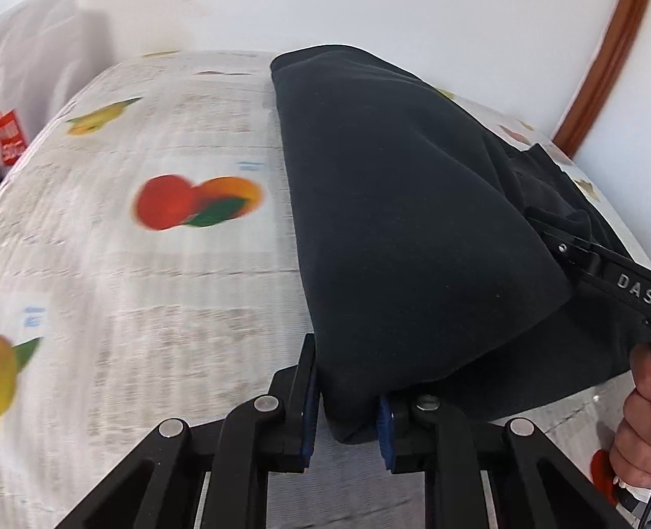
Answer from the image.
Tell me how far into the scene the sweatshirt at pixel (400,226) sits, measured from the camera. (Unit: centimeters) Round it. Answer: 11cm
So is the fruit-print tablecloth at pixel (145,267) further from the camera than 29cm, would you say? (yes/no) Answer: No
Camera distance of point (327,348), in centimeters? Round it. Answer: 10cm
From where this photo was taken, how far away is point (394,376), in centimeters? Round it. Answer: 9cm
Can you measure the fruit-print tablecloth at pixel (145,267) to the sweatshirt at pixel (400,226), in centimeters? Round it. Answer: 12cm
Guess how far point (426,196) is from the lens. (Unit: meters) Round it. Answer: 0.12m
